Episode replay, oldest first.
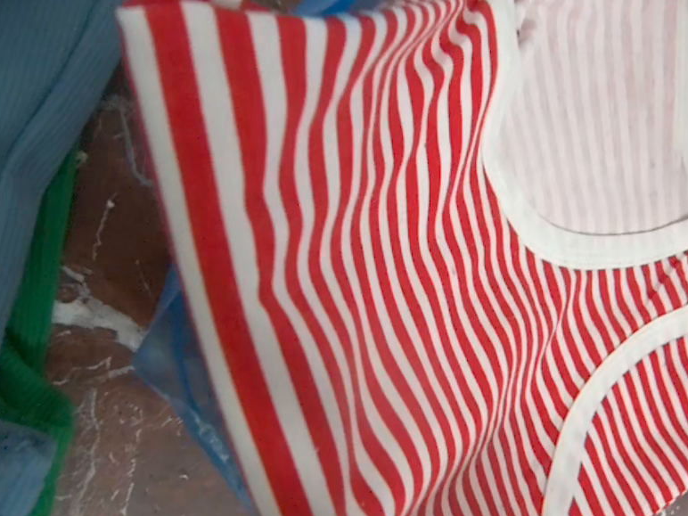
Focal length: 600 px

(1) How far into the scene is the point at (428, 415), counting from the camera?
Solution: 16.0 cm
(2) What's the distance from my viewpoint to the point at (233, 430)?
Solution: 10.4 cm
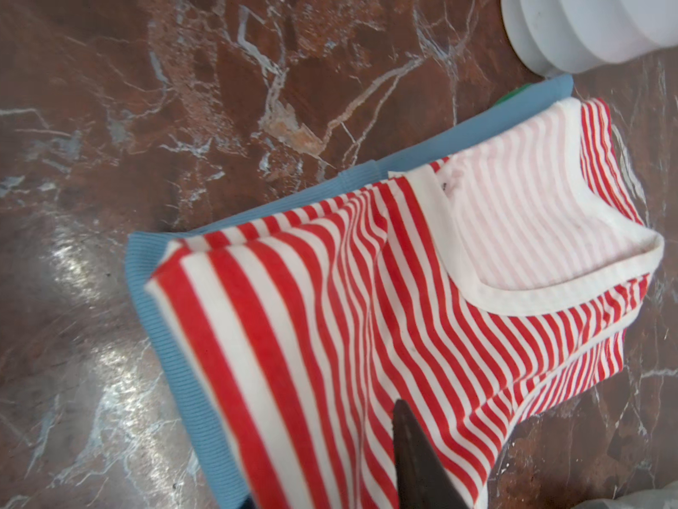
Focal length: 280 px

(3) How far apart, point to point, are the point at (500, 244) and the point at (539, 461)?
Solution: 20.1 cm
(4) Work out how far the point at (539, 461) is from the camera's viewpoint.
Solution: 23.3 cm
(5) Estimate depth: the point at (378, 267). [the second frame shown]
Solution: 13.8 cm
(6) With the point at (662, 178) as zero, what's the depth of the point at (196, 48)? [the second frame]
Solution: -13.6 cm
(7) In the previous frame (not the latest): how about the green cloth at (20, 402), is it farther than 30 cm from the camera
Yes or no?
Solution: No
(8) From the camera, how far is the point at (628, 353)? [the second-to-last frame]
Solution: 23.4 cm
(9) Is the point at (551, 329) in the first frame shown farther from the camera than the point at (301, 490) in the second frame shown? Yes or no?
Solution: Yes
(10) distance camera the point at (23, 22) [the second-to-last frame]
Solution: 14.4 cm
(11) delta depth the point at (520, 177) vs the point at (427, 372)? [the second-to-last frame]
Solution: 4.4 cm
